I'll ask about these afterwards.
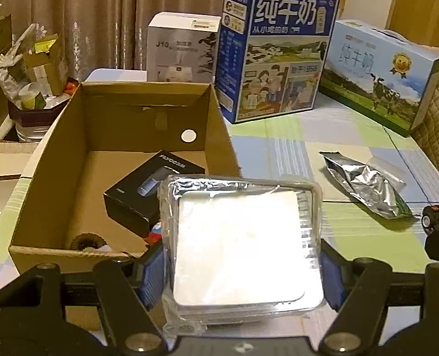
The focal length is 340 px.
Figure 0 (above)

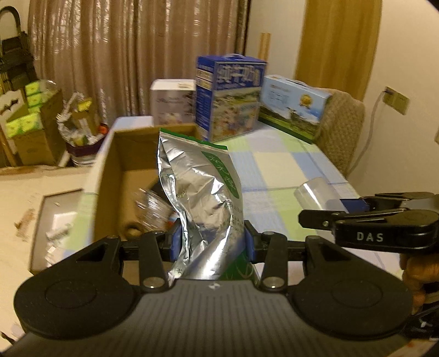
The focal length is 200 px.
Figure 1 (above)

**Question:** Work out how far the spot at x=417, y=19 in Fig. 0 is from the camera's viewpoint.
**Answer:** 75.2 cm

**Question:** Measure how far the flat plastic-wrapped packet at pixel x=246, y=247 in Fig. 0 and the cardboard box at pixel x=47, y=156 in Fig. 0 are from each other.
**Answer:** 29.9 cm

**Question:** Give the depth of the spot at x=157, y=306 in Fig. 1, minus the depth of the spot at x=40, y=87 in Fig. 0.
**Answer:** -104.6 cm

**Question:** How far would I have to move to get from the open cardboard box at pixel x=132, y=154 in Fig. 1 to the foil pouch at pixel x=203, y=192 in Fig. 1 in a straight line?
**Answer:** 41.9 cm

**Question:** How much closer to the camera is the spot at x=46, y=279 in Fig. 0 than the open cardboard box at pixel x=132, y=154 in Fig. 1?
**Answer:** 42.1 cm

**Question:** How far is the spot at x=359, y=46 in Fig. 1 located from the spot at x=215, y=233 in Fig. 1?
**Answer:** 116.6 cm

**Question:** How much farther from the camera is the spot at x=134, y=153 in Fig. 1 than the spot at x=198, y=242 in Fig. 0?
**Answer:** 37.0 cm

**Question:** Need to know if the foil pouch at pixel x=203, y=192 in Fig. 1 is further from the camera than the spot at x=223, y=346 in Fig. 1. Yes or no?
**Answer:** yes

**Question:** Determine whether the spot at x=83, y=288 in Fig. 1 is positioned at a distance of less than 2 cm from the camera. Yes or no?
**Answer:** no

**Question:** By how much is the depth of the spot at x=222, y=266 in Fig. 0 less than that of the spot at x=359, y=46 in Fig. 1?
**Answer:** 56.7 cm

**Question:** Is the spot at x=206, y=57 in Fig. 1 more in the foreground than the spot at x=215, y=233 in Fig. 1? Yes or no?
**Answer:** no

